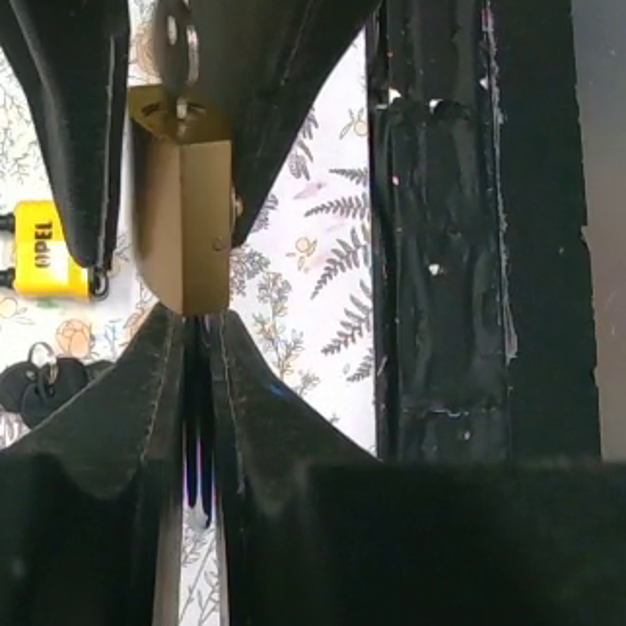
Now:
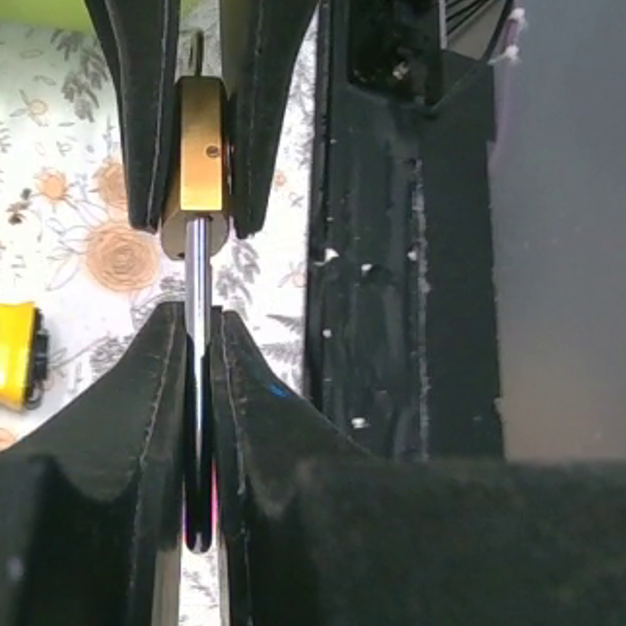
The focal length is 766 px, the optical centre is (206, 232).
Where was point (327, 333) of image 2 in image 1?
[396, 181]
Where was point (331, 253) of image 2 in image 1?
[394, 93]
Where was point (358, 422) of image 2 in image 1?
[434, 269]
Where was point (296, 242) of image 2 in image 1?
[355, 85]
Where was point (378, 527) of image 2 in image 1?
on the gripper
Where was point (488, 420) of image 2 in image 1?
[573, 251]
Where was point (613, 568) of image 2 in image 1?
on the gripper
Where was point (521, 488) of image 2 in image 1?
on the gripper
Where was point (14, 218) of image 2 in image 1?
hidden
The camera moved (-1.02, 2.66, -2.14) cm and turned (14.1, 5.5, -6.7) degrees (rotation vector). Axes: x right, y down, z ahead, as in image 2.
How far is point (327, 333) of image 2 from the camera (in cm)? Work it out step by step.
Match in image 1: (396, 181)
Lens distortion: small
Without the rotation = (396, 181) rotated by (-14.1, -5.5, 6.7) degrees = (315, 388)
Parallax in y = 388 - 333 = 55 px
Pixels from centre = 388 - 232 = 156 px
Depth = (focal length * move down - pixels from centre * move ahead) / parallax = (766 * 2.66 - 156 * (-2.14)) / 55 = (2037.56 - (-333.84)) / 55 = 2371.4 / 55 = 43.1 cm
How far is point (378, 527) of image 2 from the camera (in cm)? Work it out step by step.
Match in image 1: it moves with the camera, so can't triangulate
Depth ~ 3.6 cm
